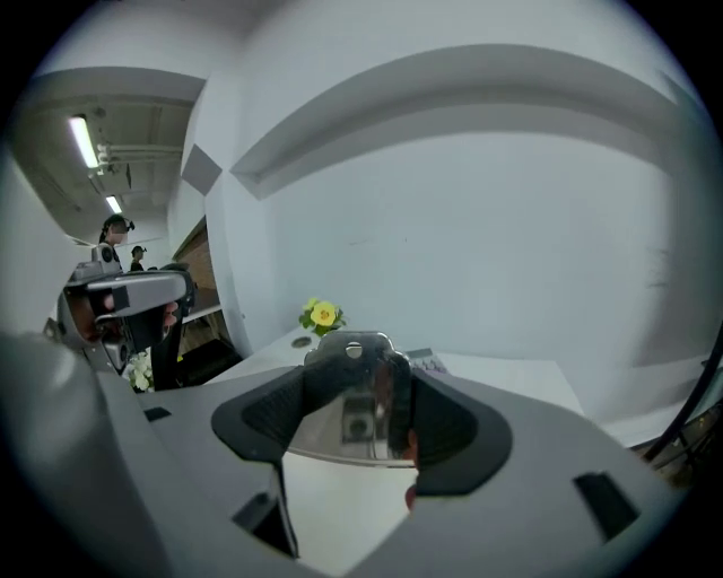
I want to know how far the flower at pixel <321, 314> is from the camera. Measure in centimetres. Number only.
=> 40.2
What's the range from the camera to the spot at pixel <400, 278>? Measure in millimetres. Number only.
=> 536
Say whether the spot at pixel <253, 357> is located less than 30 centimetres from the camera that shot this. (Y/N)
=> N
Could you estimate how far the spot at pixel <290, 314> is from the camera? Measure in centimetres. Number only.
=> 86.3
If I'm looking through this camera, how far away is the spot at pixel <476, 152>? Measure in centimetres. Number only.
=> 33.3
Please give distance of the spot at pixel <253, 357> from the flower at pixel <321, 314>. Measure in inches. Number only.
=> 10.6
